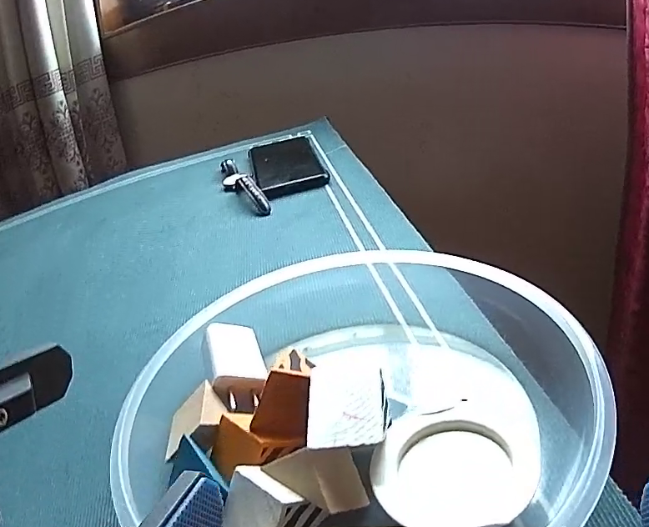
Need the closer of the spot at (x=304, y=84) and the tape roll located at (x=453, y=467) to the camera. tape roll located at (x=453, y=467)
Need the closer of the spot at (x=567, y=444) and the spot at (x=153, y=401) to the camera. spot at (x=567, y=444)
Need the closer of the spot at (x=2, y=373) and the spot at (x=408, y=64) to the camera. spot at (x=2, y=373)
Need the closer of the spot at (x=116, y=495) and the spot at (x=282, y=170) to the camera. spot at (x=116, y=495)
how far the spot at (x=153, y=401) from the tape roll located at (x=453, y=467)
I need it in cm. 15.1
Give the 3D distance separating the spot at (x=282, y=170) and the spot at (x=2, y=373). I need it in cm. 44.2
